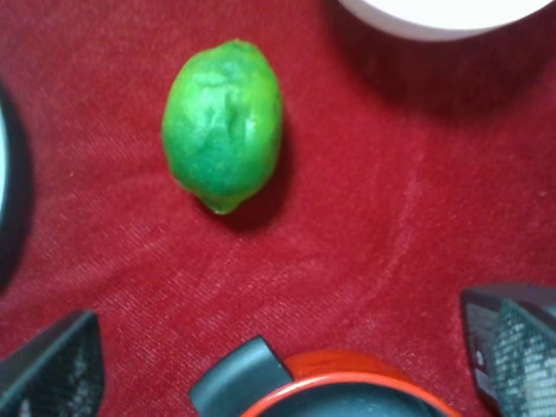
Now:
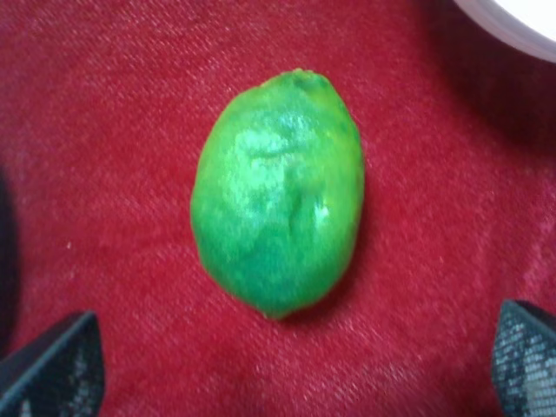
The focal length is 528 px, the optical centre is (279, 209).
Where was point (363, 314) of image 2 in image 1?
[291, 223]
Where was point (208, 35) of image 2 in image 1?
[175, 28]
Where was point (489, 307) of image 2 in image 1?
[380, 216]
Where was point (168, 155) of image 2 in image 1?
[147, 110]
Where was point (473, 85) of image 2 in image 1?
[362, 61]
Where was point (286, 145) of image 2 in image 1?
[225, 80]
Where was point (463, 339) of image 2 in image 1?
[363, 239]
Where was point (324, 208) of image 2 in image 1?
[252, 121]
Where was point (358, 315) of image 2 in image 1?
[287, 224]
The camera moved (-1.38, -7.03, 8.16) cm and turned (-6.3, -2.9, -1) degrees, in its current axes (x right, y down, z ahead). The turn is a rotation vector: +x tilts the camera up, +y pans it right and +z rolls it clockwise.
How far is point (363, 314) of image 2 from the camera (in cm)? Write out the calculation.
Same point in image 1: (291, 223)
Lens distortion: small
Corrected for the turn = (291, 223) rotated by (6.3, 2.9, 1) degrees = (318, 165)
Disparity in y = 165 - 314 = -149 px
Pixels from centre = 165 - 209 = -44 px
Depth = (focal length * move down - pixels from centre * move ahead) / disparity = (528 * (-7.03) - (-44) * 8.16) / (-149) = (-3711.84 - (-359.04)) / (-149) = -3352.8 / (-149) = 22.5 cm
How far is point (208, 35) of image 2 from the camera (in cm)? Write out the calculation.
Same point in image 1: (175, 28)
Lens distortion: small
Corrected for the turn = (175, 28) rotated by (6.3, 2.9, 1) degrees = (202, -39)
Disparity in y = -39 - 35 = -74 px
Pixels from centre = -39 - 209 = -248 px
Depth = (focal length * move down - pixels from centre * move ahead) / disparity = (528 * (-7.03) - (-248) * 8.16) / (-74) = (-3711.84 - (-2023.68)) / (-74) = -1688.16 / (-74) = 22.8 cm
